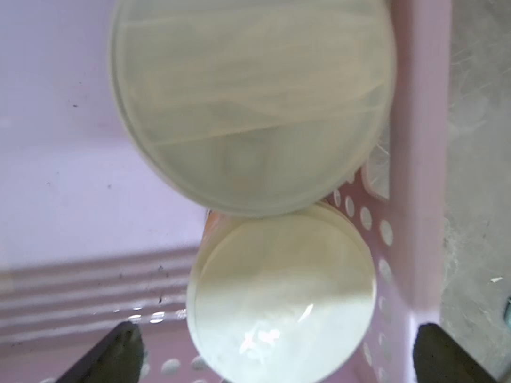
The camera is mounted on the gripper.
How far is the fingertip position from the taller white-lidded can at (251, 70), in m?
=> 0.073 m
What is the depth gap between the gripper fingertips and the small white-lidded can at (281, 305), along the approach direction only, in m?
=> 0.013 m
